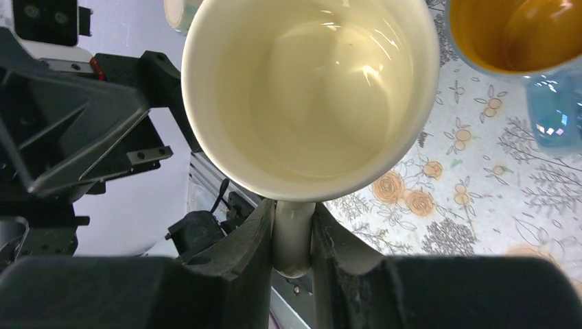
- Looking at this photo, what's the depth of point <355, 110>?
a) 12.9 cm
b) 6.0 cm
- a
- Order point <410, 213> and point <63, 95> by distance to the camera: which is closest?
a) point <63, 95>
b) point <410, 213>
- a
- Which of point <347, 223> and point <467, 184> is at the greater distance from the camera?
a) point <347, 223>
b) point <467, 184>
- a
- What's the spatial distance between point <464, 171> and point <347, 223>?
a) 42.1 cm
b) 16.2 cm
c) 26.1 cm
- b
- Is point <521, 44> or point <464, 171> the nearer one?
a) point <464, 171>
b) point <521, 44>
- b
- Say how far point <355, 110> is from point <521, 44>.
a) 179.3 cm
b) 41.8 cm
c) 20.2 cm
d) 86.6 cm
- c
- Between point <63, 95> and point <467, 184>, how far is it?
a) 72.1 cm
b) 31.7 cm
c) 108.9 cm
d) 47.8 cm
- b
